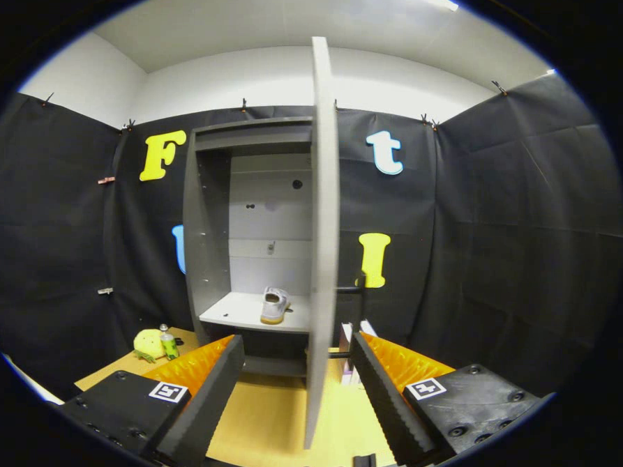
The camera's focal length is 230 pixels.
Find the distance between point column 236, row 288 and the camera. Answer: 83.0 centimetres.
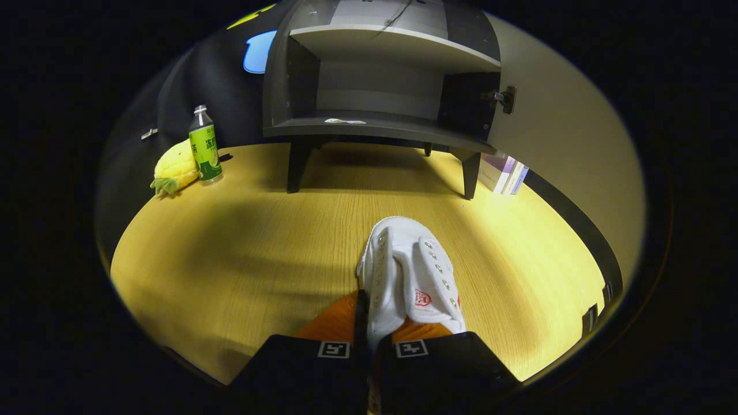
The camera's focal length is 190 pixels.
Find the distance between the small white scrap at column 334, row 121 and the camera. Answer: 22.3 centimetres.
